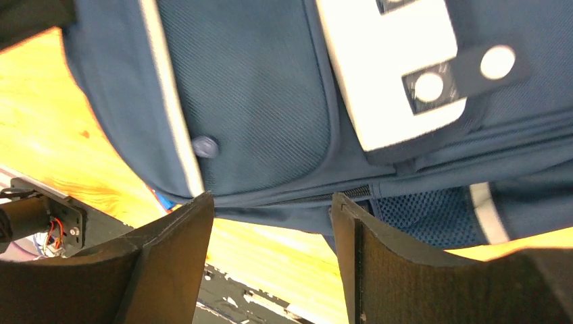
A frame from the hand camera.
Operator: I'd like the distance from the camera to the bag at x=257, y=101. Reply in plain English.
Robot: The bag at x=257, y=101 appears at a camera distance of 18 centimeters.
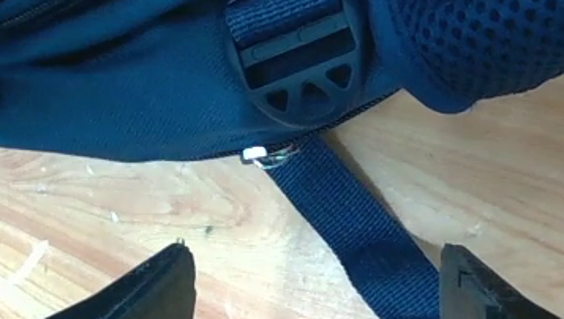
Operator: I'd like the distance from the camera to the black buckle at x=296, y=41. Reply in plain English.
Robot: The black buckle at x=296, y=41 appears at a camera distance of 15 centimeters.
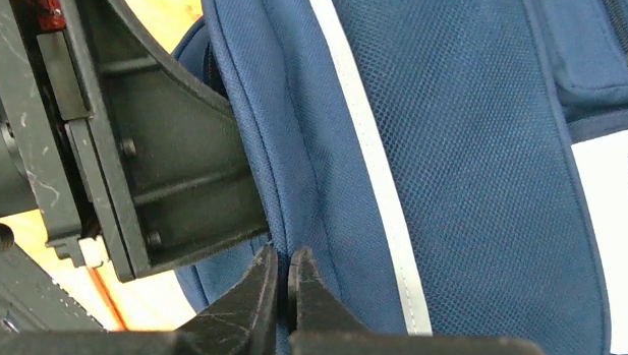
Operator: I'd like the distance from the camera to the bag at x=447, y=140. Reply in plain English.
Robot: The bag at x=447, y=140 appears at a camera distance of 17 centimeters.
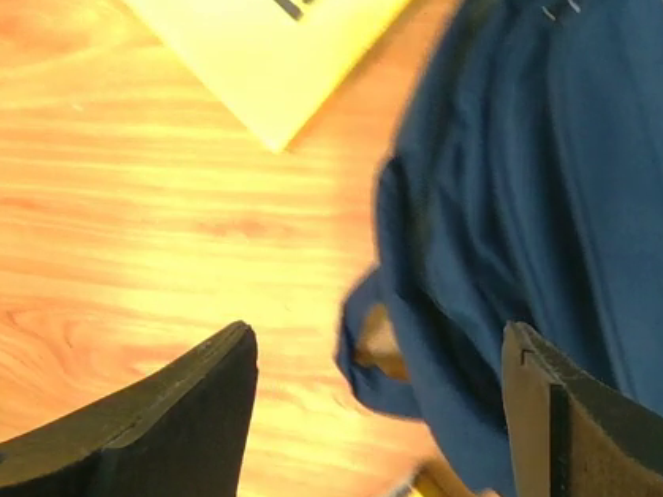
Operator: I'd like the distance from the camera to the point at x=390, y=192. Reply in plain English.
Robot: The point at x=390, y=192 appears at a camera distance of 28 centimeters.
